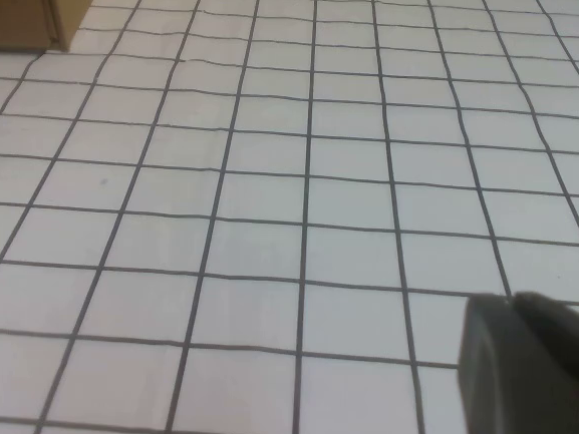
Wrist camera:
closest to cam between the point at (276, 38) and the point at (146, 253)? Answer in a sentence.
Of the point at (276, 38) and the point at (146, 253), the one in front from the camera's view is the point at (146, 253).
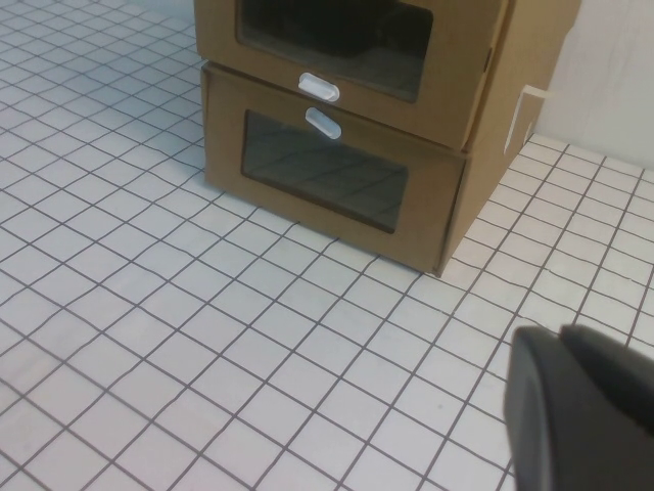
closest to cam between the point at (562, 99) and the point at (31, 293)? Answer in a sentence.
Of the point at (562, 99) and the point at (31, 293), the one in front from the camera's view is the point at (31, 293).
